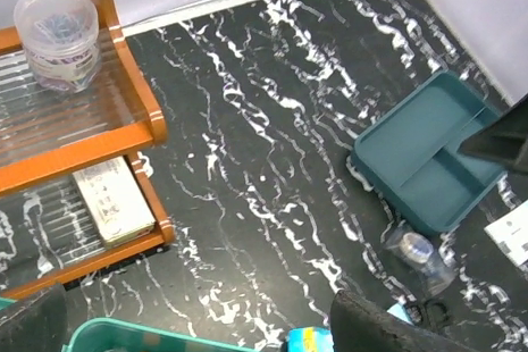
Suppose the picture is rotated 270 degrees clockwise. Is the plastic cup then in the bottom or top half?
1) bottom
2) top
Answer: 1)
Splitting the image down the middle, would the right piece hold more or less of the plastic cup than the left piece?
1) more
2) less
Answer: 2)
